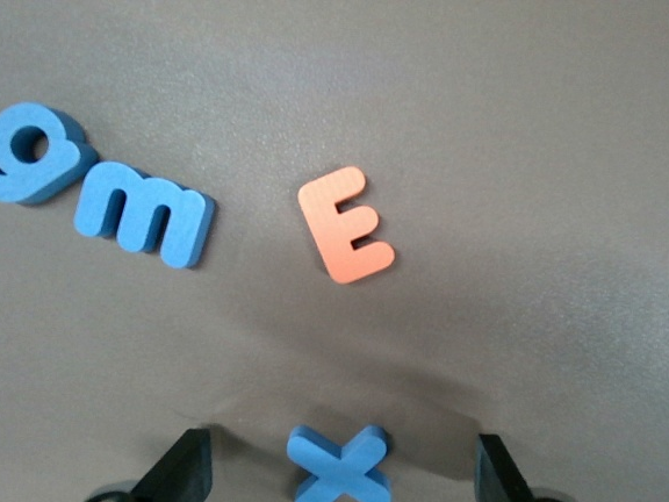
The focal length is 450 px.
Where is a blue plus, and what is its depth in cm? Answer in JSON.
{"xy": [343, 470], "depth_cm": 14.2}
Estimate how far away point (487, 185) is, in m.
0.138
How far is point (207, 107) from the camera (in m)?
0.136
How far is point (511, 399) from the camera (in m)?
0.147
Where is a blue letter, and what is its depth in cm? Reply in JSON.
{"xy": [127, 202], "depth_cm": 13.2}
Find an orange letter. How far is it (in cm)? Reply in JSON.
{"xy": [336, 229], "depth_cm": 13.3}
